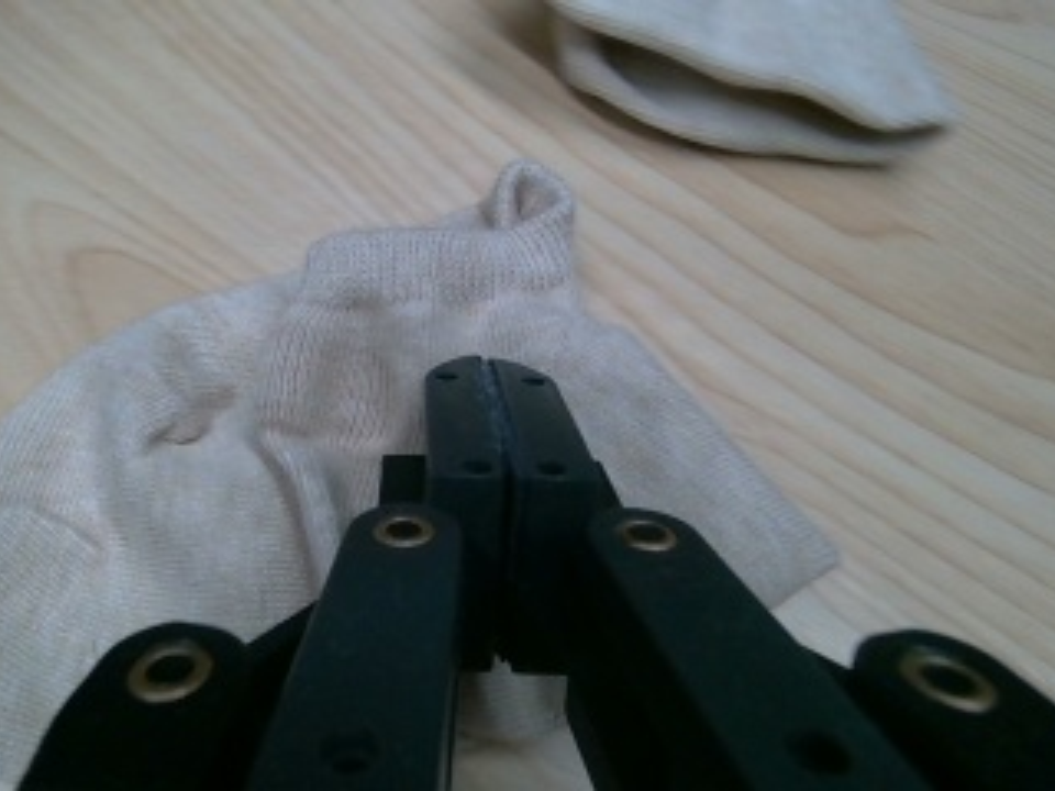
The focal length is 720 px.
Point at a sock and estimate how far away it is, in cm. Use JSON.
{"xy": [792, 77], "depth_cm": 14.1}
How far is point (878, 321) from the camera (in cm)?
13.5
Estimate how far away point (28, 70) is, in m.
0.15
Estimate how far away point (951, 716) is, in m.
0.05
